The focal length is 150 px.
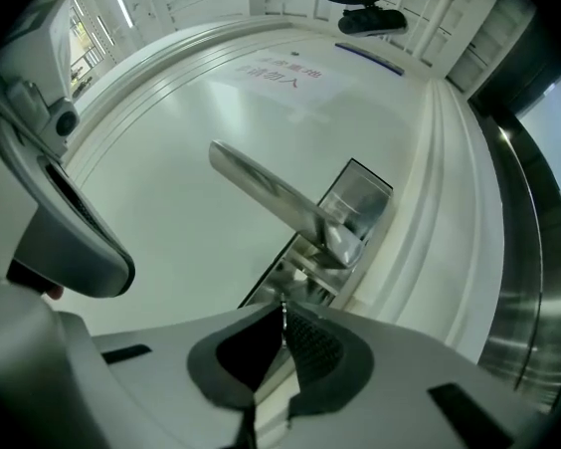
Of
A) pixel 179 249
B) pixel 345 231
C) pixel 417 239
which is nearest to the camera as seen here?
pixel 345 231

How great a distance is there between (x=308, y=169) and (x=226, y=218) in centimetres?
10.8

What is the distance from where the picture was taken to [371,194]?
0.153 metres

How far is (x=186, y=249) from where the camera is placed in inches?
5.71

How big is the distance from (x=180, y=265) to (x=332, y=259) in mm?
150

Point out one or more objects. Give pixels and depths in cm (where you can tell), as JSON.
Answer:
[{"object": "red-lettered notice", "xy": [284, 76]}, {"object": "lock plate", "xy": [359, 201], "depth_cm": 15.1}, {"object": "key", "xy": [282, 305]}]

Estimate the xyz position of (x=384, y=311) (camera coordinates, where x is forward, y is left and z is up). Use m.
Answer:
(0.095, -0.084, -0.070)

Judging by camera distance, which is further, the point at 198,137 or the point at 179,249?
the point at 198,137

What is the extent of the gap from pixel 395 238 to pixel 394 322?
0.257ft

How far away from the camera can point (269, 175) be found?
93mm

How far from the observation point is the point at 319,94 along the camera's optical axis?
0.212m

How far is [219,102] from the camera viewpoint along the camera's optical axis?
209mm

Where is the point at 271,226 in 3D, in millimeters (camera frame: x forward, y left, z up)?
(151, 10, -2)

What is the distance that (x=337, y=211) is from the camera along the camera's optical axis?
148mm

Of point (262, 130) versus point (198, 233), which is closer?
point (198, 233)

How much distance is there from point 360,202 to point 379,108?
22.6 centimetres

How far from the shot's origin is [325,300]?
0.118 meters

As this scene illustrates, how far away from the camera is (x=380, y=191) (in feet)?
0.507
